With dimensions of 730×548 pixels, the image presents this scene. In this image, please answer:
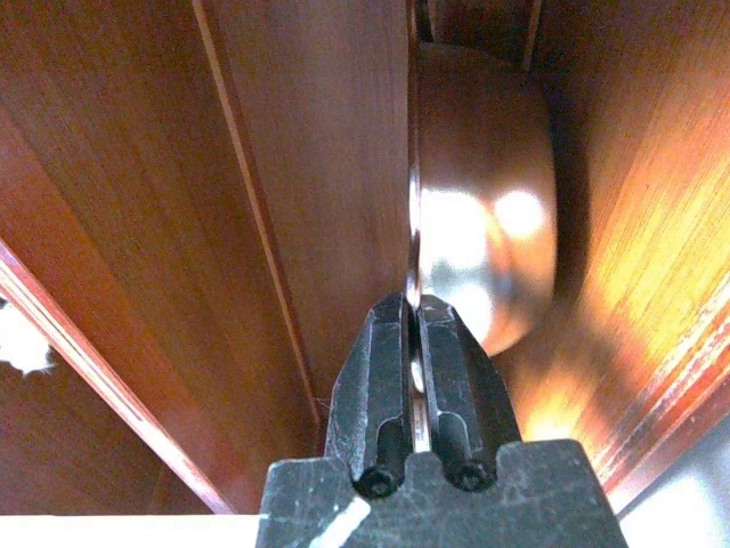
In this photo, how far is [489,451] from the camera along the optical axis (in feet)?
0.224

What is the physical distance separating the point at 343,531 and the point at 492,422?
29 mm

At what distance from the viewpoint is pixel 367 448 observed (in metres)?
0.069

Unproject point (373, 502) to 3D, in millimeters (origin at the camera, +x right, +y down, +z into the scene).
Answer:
(2, 31, 60)

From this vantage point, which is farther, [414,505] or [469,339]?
[469,339]

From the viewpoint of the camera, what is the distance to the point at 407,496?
0.061 meters

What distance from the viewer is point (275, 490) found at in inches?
2.57

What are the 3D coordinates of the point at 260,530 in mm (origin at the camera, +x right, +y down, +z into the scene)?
(-13, 35, 60)

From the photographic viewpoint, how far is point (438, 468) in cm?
6.4

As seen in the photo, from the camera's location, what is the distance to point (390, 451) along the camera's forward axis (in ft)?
0.228

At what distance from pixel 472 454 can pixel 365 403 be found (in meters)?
0.019

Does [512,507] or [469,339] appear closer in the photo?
[512,507]

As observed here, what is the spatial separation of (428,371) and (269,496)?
3.5cm

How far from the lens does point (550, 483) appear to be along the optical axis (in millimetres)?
60

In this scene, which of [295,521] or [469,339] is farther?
[469,339]

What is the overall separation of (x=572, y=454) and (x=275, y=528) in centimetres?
4.4

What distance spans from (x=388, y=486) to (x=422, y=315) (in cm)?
4.1

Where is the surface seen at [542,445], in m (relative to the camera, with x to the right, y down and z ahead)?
(0.027, 0.025, 0.066)

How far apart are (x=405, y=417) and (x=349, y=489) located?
1.6 centimetres

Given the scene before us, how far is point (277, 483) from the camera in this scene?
0.218ft

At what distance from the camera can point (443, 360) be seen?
8.3 centimetres
